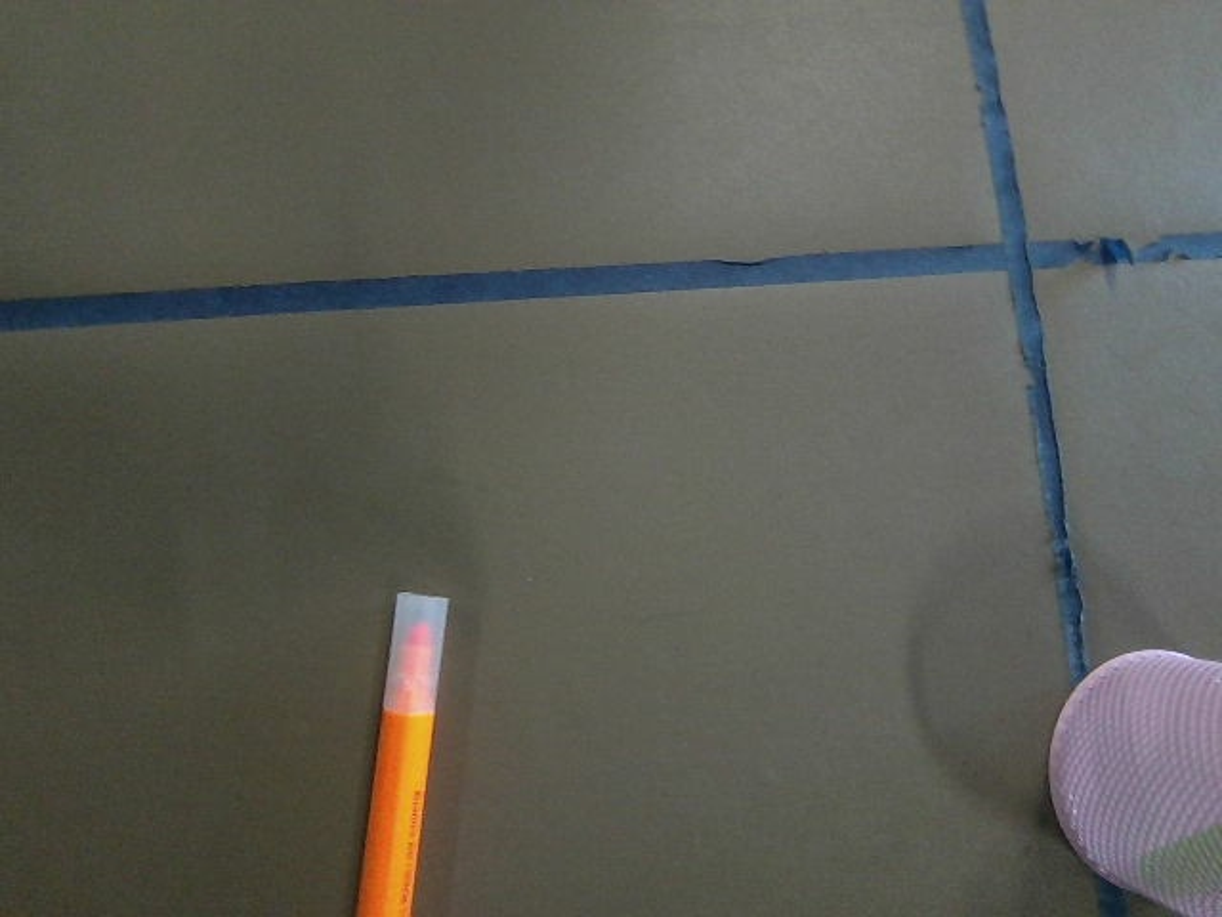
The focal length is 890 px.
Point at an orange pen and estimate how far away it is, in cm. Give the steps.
Location: (409, 705)
Endpoints: (376, 753), (427, 760)
Span in the image = √((427 - 376)² + (760 - 753)²) = 51 px
Real span ≈ 1.6 cm
Depth = focal length × real span / span in the image = 890 × 1.6 / 51 = 27.9 cm
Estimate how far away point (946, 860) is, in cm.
29.4
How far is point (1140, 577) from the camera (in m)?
0.313
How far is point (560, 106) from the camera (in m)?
0.308
